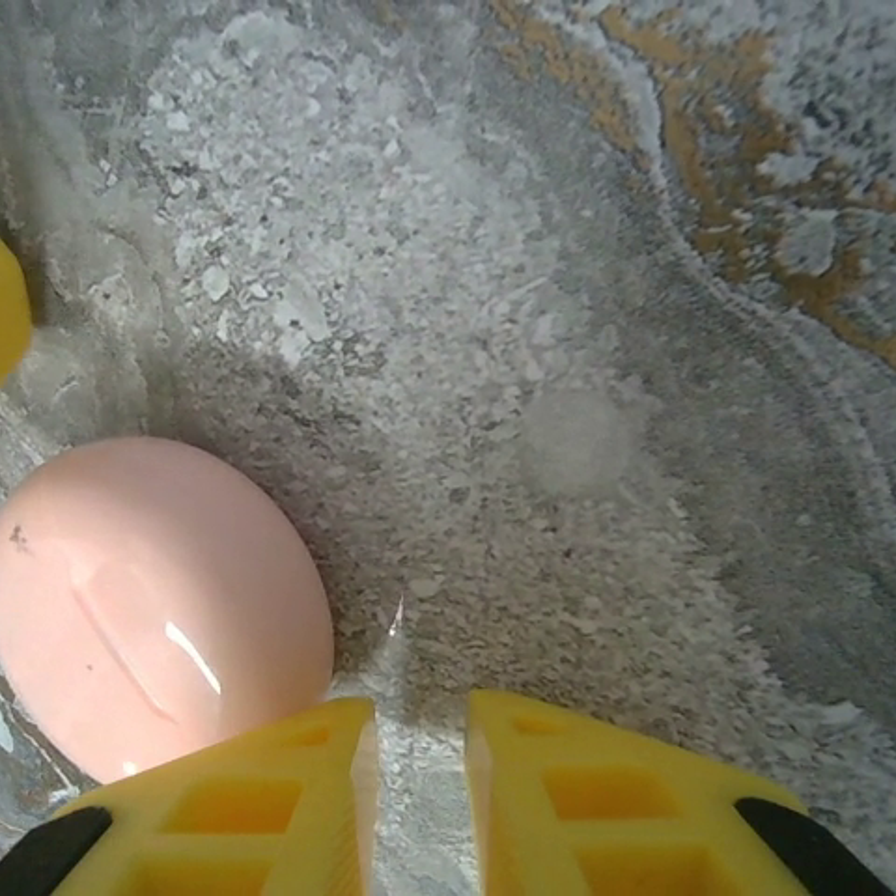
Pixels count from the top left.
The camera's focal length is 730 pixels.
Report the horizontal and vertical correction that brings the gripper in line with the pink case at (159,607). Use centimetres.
2.8 centimeters to the left, then 2.3 centimeters up.
